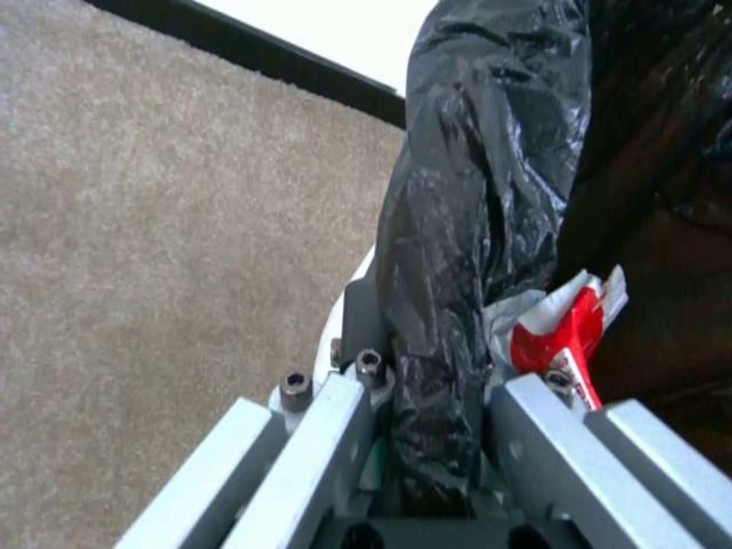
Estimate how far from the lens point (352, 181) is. Approximately 570 mm.
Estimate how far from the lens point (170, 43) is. Approximately 503 mm.
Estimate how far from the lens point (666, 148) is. Approximately 172 mm.
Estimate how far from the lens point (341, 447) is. Approximately 77 mm.
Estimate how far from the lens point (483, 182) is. Approximately 92 mm.
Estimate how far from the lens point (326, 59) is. Approximately 559 mm.
